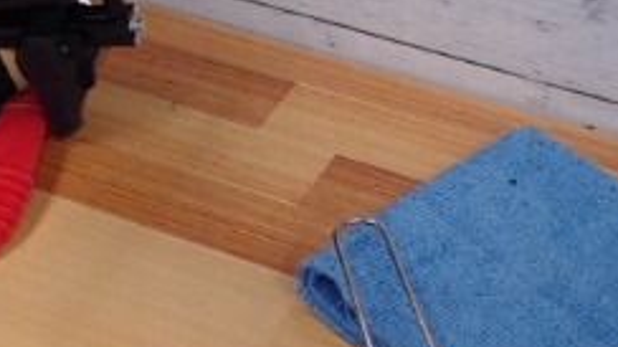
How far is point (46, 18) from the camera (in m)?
0.504
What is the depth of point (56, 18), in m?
0.504
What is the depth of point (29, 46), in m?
0.504
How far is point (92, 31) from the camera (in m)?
0.507
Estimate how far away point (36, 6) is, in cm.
50.6
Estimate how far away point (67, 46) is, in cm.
51.1
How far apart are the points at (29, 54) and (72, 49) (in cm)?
1.6
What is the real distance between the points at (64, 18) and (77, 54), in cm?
1.5
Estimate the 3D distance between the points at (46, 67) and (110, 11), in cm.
3.0
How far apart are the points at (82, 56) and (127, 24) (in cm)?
4.0
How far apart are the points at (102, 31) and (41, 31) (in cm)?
2.0
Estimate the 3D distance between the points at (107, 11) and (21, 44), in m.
0.031
